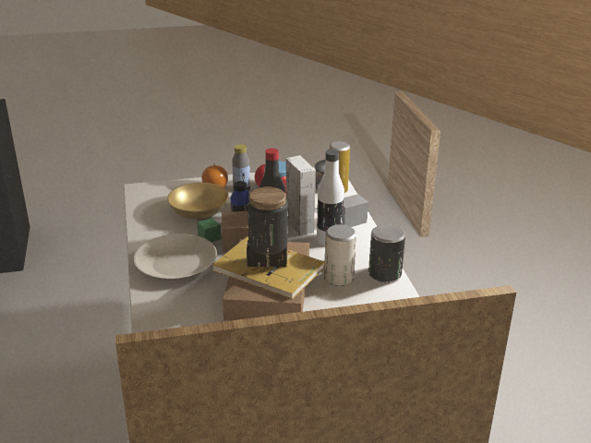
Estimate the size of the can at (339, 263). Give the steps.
Physical span ≈ 13.3 cm
Endpoints: (339, 285), (341, 224)
Apparent span = √((341 − 339)² + (285 − 224)²) = 61 px
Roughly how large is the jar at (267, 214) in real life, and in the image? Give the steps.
Physical span ≈ 13.5 cm
Endpoints: (267, 187), (267, 254)
Apparent span = 254 − 187 = 67 px
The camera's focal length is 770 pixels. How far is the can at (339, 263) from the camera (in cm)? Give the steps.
Depth = focal length × physical span ÷ apparent span = 770 × 13.3 ÷ 61 = 167.9 cm
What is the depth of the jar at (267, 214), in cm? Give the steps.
Depth = focal length × physical span ÷ apparent span = 770 × 13.5 ÷ 67 = 155.1 cm
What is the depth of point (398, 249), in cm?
164.3
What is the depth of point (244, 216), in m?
1.799
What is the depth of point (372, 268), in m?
1.681
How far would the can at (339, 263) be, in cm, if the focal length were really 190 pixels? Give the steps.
Depth = focal length × physical span ÷ apparent span = 190 × 13.3 ÷ 61 = 41.4 cm
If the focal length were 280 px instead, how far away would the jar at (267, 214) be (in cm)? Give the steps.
Depth = focal length × physical span ÷ apparent span = 280 × 13.5 ÷ 67 = 56.4 cm
